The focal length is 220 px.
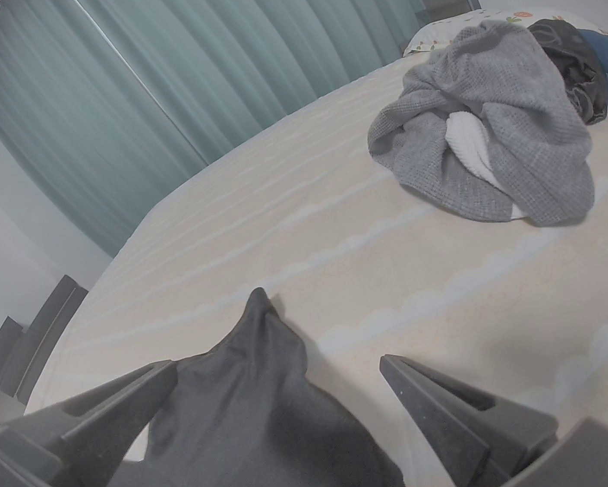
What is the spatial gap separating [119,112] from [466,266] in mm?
1786

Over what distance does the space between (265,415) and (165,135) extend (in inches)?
62.04

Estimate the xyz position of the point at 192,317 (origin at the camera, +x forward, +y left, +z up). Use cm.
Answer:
(21.8, 12.1, -8.1)

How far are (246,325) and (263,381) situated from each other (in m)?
0.04

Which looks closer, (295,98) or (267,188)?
(267,188)

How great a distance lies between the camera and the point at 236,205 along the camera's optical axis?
39.0 cm

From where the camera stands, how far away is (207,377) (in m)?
0.14

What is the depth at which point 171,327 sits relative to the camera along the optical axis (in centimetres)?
22.4

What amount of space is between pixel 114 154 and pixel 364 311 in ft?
6.16

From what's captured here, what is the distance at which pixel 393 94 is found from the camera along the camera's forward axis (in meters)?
0.43

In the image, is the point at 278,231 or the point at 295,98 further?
the point at 295,98

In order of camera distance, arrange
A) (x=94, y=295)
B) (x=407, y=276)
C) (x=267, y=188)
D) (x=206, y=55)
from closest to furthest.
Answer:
(x=407, y=276), (x=267, y=188), (x=94, y=295), (x=206, y=55)

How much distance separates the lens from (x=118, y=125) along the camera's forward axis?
42.40 inches

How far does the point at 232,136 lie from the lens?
4.011 ft

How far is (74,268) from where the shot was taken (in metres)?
1.46

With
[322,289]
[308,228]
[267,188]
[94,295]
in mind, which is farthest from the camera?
[94,295]

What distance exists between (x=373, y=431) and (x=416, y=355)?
0.04 m

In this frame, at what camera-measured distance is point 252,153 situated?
66.5cm

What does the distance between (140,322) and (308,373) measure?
28.2cm

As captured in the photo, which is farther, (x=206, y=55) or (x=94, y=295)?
(x=206, y=55)

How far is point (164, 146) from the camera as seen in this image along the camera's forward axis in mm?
1216

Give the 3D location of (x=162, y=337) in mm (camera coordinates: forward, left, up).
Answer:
(217, 164, -111)

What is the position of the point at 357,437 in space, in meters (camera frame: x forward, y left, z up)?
(0.081, -0.027, -0.087)
